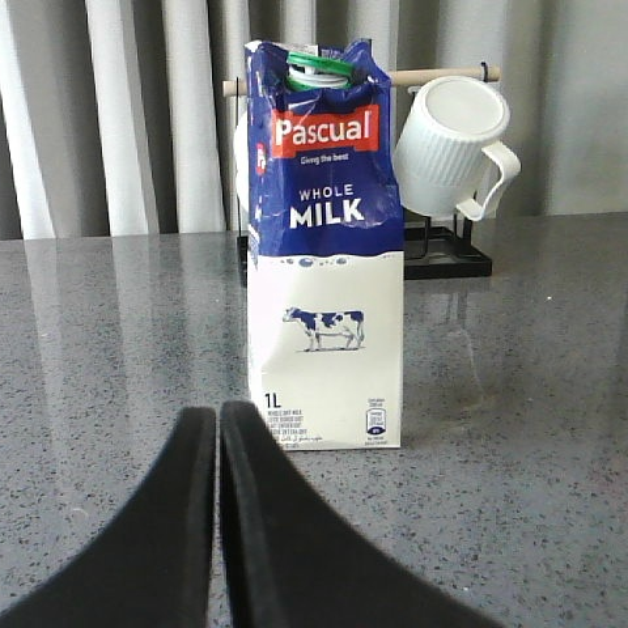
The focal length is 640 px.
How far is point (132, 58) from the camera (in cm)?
71.7
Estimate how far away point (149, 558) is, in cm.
6.9
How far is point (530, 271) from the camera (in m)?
0.59
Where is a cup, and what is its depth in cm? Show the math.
Pixel: (455, 124)
Edges: (452, 214), (464, 77)
Size in pixels = sqrt((464 - 452)^2 + (214 - 77)^2) = 138 px
True size: about 11.6 cm
Distance from the camera = focal length * true size / size in pixels = 640 * 11.6 / 138 = 53.8 cm
